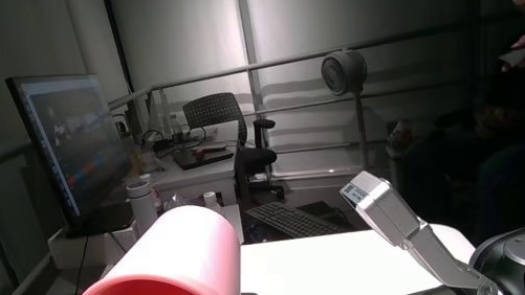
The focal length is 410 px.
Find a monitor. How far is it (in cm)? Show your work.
Pixel: (64, 111)
Edges: (50, 76), (103, 199)
Size in the image = sqrt((103 - 50)^2 + (199 - 76)^2) = 134 px
True size: about 35.9 cm
Depth = focal length * true size / size in the image = 410 * 35.9 / 134 = 109.8 cm
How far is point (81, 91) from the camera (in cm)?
126.5
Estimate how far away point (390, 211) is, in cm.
26.8
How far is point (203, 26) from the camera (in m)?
2.95
